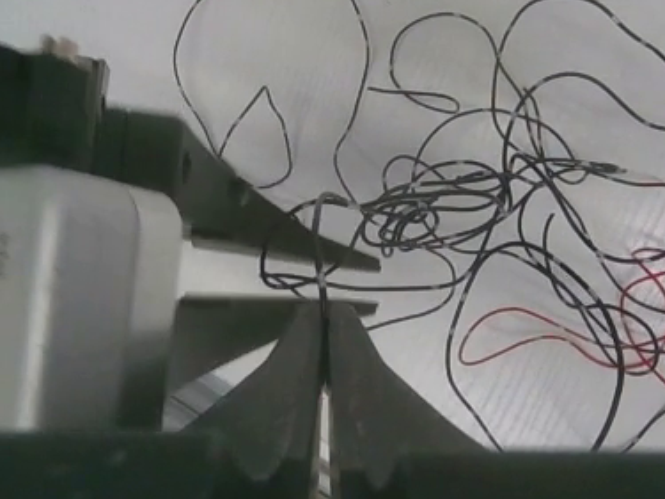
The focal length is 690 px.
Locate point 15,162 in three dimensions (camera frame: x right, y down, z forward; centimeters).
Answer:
(-4.8, -1.3, 10.5)

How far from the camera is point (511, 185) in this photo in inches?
13.63

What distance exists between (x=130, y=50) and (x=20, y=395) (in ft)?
1.151

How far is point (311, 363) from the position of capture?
0.349 feet

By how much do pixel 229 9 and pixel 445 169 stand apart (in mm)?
154

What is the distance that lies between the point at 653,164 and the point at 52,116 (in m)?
0.293

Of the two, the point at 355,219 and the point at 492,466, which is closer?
the point at 492,466

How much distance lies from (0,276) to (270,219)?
120 mm

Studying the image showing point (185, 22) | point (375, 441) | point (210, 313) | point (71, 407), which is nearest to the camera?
point (375, 441)

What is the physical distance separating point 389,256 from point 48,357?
0.280m

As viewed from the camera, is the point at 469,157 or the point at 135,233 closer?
the point at 135,233

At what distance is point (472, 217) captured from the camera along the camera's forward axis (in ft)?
1.161

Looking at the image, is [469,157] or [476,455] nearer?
[476,455]

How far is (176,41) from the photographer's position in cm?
40.1

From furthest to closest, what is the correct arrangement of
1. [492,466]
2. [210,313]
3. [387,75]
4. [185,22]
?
[185,22], [387,75], [210,313], [492,466]

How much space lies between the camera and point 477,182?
1.152 ft

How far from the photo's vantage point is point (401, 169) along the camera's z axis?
364 mm

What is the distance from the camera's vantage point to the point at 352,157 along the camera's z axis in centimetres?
37.2

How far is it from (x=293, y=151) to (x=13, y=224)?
0.288m

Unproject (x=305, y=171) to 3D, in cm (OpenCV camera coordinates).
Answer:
(-1.4, -4.4, 38.1)

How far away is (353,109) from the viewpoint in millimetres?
369

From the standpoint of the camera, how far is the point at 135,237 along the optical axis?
10.5 cm

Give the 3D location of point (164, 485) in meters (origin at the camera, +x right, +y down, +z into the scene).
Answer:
(-0.008, 0.011, 0.032)
